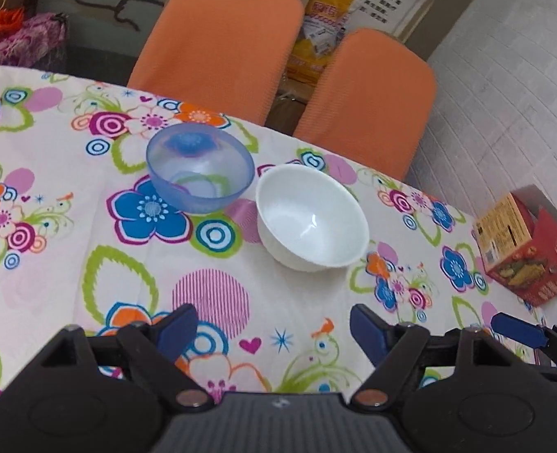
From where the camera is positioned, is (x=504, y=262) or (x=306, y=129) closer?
(x=504, y=262)

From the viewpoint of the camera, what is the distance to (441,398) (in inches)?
2.10

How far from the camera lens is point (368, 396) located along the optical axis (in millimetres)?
60

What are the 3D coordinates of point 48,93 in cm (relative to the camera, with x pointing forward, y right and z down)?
(27.9, -29.4, -17.0)

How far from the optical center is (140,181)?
0.27m

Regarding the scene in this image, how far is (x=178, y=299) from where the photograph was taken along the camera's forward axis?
22.0 cm

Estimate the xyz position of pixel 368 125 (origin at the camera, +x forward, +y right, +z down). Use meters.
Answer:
(0.808, 0.255, -0.289)

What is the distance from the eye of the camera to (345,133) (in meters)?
0.81

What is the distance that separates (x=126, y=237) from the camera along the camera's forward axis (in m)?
0.23

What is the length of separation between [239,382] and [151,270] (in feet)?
0.36

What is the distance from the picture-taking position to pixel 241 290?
24.6 cm

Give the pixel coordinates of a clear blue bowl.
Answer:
[200,167]

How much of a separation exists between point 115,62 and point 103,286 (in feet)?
4.55

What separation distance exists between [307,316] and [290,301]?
0.066 ft

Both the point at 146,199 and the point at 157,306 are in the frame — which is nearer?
the point at 157,306

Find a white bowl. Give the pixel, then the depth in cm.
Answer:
(312,217), 32.2 cm

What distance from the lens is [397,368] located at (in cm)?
7.1

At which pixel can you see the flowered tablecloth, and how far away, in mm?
(49, 224), 202 mm

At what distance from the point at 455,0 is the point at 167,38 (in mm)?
1105

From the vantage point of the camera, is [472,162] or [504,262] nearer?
[504,262]
